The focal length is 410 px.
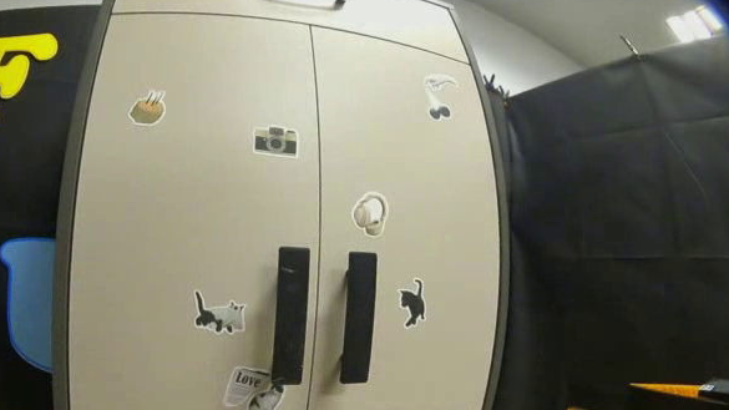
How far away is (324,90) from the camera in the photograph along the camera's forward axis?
1.513ft

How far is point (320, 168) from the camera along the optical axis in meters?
0.433

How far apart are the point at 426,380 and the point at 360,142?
0.323 meters

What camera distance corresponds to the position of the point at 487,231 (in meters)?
0.516

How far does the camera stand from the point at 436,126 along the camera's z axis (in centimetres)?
51.7

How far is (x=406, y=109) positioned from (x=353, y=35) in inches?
5.23

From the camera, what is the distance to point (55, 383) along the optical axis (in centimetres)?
26.3

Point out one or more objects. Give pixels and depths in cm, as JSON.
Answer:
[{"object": "shoe cabinet", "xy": [281, 259], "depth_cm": 36.0}]

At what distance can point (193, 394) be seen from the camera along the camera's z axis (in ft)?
1.067

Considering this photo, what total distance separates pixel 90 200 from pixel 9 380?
60.2cm

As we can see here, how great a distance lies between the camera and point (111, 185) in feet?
1.095

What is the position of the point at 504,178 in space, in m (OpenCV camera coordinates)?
(0.201, -0.048, 0.545)

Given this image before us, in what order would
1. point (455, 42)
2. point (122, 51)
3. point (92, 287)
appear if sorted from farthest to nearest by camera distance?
point (455, 42) > point (122, 51) > point (92, 287)

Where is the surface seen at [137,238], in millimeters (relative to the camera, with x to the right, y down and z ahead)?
(-214, 32, 334)

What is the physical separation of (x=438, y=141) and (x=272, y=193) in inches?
9.27

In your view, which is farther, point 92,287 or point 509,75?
point 509,75

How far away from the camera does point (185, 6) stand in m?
0.423
